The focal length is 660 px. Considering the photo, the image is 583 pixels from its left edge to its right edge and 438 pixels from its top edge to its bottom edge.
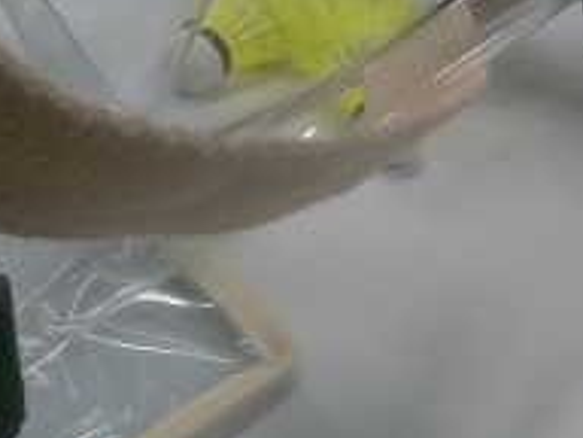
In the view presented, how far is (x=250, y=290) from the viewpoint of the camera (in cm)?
20.6

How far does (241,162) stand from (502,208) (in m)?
0.229

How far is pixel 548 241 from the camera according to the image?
26.0 cm

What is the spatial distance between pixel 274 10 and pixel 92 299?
0.174 meters

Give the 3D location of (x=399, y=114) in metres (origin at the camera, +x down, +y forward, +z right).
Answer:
(-0.020, 0.131, 0.021)

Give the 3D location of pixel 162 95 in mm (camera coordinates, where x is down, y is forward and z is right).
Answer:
(-54, 289, -57)

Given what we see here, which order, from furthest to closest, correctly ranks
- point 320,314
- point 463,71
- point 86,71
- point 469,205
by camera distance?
1. point 86,71
2. point 469,205
3. point 320,314
4. point 463,71

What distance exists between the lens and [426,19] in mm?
138

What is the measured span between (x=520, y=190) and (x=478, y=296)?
3.07 inches

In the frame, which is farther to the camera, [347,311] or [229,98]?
[229,98]

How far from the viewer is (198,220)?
0.072 metres

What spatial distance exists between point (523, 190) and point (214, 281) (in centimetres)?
15.1

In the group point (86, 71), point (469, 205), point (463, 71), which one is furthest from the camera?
point (86, 71)

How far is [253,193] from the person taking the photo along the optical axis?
72 mm

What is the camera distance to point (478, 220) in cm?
26.1

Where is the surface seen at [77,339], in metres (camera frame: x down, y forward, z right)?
(0.032, 0.173, -0.058)

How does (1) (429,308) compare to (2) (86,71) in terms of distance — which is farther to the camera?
(2) (86,71)

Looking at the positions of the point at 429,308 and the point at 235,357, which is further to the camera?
the point at 429,308

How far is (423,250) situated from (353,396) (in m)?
0.076

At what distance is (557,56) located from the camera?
1.372 feet

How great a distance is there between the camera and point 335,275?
0.721ft

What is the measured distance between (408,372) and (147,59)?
0.198m

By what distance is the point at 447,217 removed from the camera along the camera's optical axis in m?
0.260
